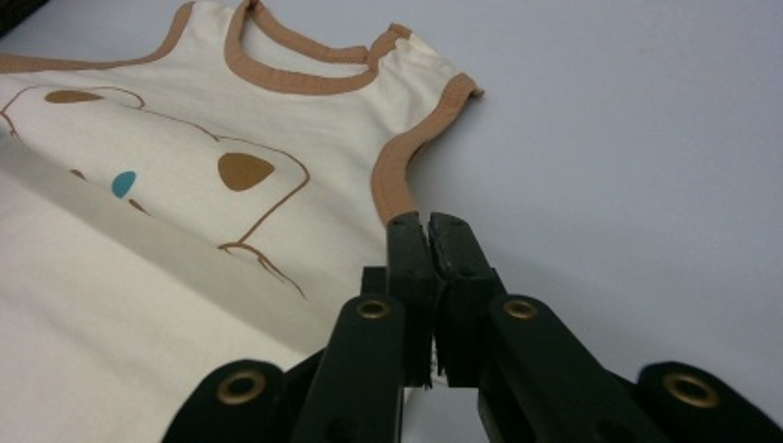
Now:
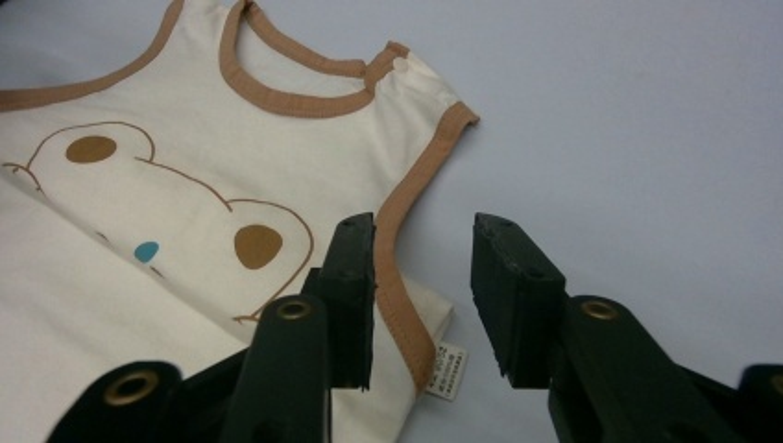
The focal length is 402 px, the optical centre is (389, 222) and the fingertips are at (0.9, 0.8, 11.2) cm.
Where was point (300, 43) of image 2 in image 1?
[303, 35]
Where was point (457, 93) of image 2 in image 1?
[460, 66]
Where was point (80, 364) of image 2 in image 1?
[78, 360]
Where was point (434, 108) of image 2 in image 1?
[438, 79]
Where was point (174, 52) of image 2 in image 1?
[183, 49]
